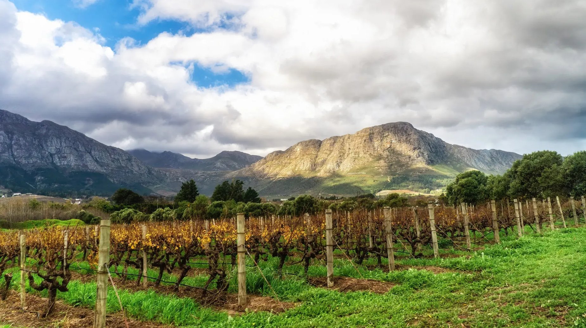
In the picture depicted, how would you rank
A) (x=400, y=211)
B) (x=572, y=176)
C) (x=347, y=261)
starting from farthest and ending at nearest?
1. (x=572, y=176)
2. (x=400, y=211)
3. (x=347, y=261)

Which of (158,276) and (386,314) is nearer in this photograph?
(386,314)

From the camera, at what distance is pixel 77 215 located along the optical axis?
48.7 metres

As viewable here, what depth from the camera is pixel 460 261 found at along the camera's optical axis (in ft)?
35.2

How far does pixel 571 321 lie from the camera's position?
16.5ft

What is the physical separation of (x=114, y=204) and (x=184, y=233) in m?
57.7

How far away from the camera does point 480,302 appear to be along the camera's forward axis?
22.0ft

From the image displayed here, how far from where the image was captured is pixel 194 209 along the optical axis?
4000 cm

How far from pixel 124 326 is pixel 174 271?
721cm

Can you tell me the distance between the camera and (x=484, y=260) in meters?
10.6

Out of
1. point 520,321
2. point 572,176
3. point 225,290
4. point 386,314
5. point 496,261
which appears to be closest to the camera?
point 520,321

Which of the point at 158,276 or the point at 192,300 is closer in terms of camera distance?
the point at 192,300

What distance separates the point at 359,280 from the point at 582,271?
17.9 feet

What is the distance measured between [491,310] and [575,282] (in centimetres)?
241

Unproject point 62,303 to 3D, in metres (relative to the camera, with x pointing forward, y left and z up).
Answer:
(7.92, 5.96, -3.61)

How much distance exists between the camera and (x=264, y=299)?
7.92 meters

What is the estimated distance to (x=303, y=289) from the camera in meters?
8.53

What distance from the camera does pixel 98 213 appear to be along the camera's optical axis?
5225cm

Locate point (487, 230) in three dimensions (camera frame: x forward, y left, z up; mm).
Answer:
(24312, -15458, -5291)

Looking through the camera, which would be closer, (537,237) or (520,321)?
(520,321)

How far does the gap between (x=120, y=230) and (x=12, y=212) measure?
42485 millimetres

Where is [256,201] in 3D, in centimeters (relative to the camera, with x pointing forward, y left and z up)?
(6725, 798, -815)

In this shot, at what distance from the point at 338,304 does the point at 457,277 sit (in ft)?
13.0
